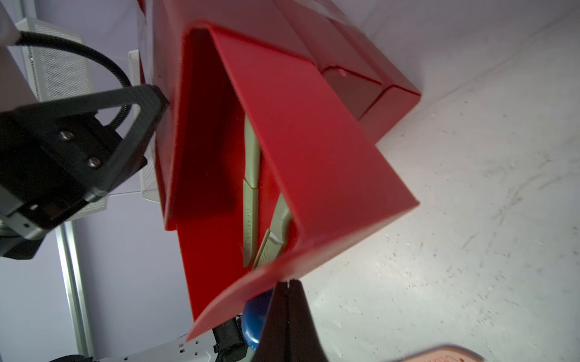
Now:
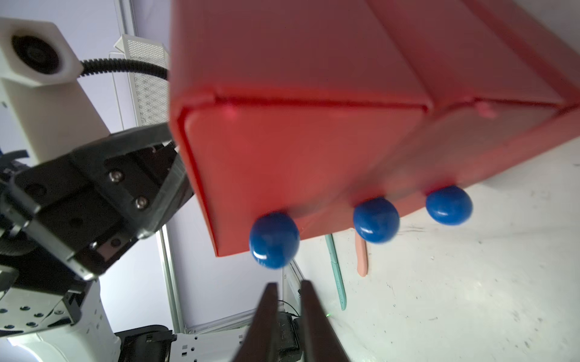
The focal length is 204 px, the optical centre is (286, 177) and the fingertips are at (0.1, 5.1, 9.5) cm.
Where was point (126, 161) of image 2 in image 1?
[76, 124]
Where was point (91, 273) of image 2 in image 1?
[39, 228]
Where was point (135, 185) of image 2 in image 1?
[87, 147]
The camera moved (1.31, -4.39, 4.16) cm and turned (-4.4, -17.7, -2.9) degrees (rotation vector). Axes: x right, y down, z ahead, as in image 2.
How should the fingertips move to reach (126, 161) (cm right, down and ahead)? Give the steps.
In image 1: (76, 124)
Lens distortion: small
Without the rotation = (76, 124) rotated by (4.4, 17.7, 2.9) degrees = (177, 113)
Shift in x = 177 - 126 = 51 px
Pixels from centre = 177 - 286 = -109 px
Depth = (focal length * move right - pixels from centre * move ahead) / shift = (204 * 1.31 - (-109) * 4.16) / 51 = (267.24 - (-453.44)) / 51 = 720.68 / 51 = 14.1 cm
Right of the camera = (x - centre x) * depth / focal length = (126 - 286) * 14.1 / 204 = -11.1 cm
Down from the camera = (y - centre y) * depth / focal length = (161 - 177) * 14.1 / 204 = -1.1 cm
From the fingertips = (right, down, depth) - fingertips = (-11.1, -1.1, 14.1) - (0.1, 5.1, 9.5) = (-11.2, -6.2, 4.6) cm
Between the fingers? no
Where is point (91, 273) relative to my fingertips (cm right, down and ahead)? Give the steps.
In image 1: (39, 228)
Lens distortion: small
Without the rotation = (39, 228) rotated by (4.4, 17.7, 2.9) degrees = (155, 193)
Shift in y = 193 - 273 = -80 px
Pixels from centre = 193 - 177 = 16 px
Depth = (focal length * move down - pixels from centre * move ahead) / shift = (204 * (-4.39) - 16 * 4.16) / (-80) = (-895.56 - 66.56) / (-80) = -962.12 / (-80) = 12.0 cm
Right of the camera ≈ -11.5 cm
Down from the camera ≈ 5.3 cm
From the fingertips = (right, down, depth) - fingertips = (-11.5, 5.3, 12.0) - (0.1, 5.1, 9.5) = (-11.6, 0.2, 2.5) cm
Between the fingers? no
